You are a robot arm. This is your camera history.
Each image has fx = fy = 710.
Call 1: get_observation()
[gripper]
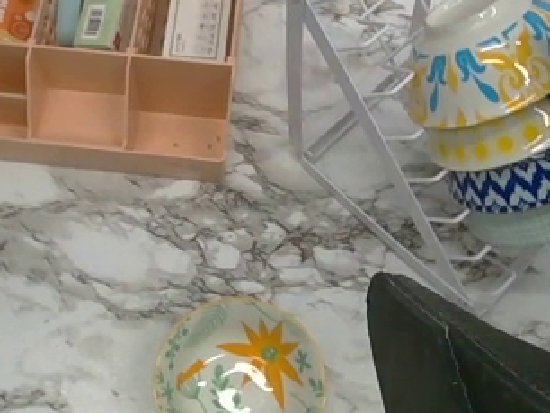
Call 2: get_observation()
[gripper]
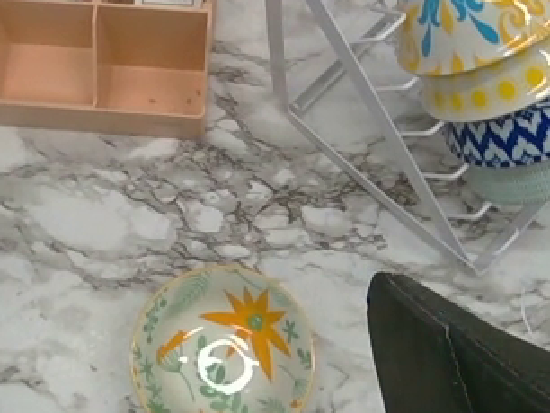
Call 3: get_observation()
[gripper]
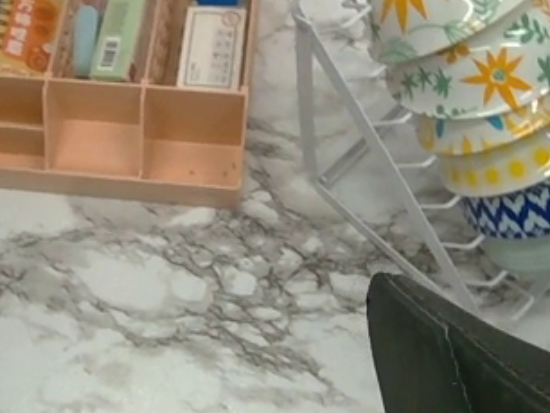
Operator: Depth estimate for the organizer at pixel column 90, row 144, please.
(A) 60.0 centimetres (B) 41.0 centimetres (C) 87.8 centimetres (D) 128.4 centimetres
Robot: (A) 60.0 centimetres
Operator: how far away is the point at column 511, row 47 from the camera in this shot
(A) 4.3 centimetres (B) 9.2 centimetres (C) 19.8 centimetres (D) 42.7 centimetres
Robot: (D) 42.7 centimetres
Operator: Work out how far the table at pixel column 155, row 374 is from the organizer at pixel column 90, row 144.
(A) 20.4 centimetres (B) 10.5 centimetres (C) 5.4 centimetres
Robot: (A) 20.4 centimetres
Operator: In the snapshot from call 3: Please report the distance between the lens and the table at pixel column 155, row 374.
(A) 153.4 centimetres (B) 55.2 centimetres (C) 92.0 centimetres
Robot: (B) 55.2 centimetres
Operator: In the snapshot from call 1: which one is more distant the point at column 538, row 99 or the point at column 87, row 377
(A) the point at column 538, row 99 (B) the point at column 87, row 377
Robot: (B) the point at column 87, row 377
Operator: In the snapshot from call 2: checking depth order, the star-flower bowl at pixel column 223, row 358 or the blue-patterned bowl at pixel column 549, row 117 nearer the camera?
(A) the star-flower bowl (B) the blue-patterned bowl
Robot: (B) the blue-patterned bowl
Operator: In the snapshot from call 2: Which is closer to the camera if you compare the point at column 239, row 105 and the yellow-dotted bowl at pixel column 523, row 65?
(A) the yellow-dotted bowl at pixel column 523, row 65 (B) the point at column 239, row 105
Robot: (A) the yellow-dotted bowl at pixel column 523, row 65
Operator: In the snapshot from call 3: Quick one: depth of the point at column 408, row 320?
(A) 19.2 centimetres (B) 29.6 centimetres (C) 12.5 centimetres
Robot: (C) 12.5 centimetres
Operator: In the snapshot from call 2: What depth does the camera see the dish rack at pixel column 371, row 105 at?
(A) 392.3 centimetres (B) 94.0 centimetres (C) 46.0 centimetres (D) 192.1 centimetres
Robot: (C) 46.0 centimetres
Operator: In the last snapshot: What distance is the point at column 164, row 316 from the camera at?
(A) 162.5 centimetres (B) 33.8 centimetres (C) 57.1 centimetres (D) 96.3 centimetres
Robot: (C) 57.1 centimetres
